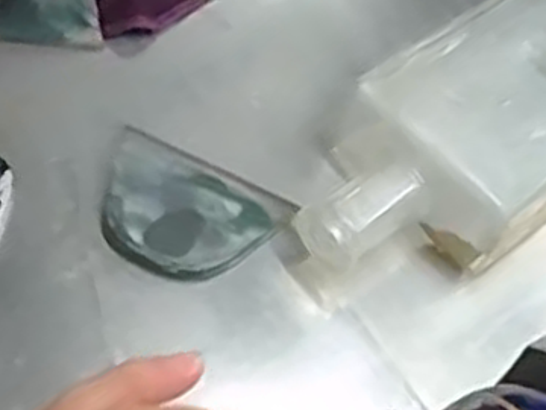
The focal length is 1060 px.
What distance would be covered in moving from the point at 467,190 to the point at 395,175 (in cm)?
3.0

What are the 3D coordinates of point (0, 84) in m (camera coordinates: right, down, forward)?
(-0.126, -0.056, 0.482)

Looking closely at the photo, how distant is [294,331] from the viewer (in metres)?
0.448

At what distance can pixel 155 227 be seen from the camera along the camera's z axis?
0.442 meters

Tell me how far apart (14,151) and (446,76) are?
0.191 meters

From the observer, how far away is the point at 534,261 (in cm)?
48.0

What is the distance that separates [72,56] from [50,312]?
0.136 m

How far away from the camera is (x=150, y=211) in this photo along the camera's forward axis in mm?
445

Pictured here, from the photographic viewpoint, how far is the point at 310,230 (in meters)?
0.429

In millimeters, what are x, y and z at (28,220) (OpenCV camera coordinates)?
(-103, 7, 444)

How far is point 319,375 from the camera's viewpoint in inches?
17.26

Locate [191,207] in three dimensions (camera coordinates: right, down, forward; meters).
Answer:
(-0.034, 0.001, 0.449)

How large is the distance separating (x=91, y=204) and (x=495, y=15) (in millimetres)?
207

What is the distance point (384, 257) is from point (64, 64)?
0.571 feet

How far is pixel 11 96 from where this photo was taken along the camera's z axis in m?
0.480

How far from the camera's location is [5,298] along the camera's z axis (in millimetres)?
422

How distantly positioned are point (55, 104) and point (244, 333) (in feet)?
0.462

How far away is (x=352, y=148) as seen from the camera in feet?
1.564
